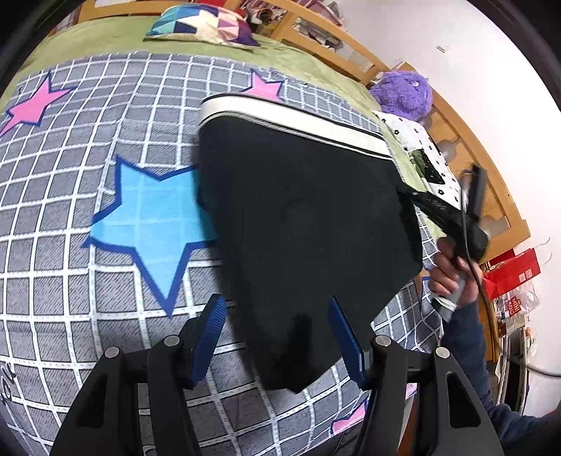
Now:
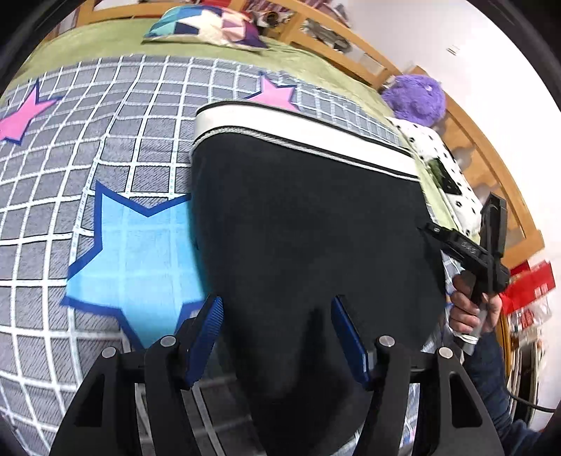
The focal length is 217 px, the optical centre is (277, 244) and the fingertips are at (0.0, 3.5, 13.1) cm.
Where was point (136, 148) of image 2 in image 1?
[149, 131]
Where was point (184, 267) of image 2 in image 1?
[189, 216]
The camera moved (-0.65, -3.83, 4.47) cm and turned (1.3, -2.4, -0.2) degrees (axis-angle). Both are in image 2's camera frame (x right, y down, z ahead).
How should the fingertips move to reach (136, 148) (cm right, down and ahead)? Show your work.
Match in image 1: (149, 131)
Lens distortion: too large to triangulate
Depth by eye: about 17.0 cm
Right of the camera: about -14.3 cm
Down from the camera: about -9.7 cm
From the fingertips = (right, down, depth) - fingertips = (-14.3, -9.7, 17.0) - (0.0, 3.5, 13.1) = (-14.3, -13.2, 3.9) cm
Between the fingers? no
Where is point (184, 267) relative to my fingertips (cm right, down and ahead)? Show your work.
Match in image 1: (189, 216)
Lens distortion: small
Corrected for the turn = (189, 216) rotated by (-1.3, 2.4, 0.2) degrees = (200, 221)
Parallax in y = 221 - 267 = -46 px
Pixels from centre = 221 - 244 = -23 px
Depth = (focal length * move down - pixels from centre * move ahead) / parallax = (217 * (-3.83) - (-23) * 4.47) / (-46) = (-831.11 - (-102.81)) / (-46) = -728.3 / (-46) = 15.8 cm
Right of the camera: about -7.3 cm
Down from the camera: about 1.8 cm
From the fingertips = (right, down, depth) - fingertips = (-7.3, 1.8, 15.8) - (0.0, 3.5, 13.1) = (-7.3, -1.7, 2.7) cm
Between the fingers? no
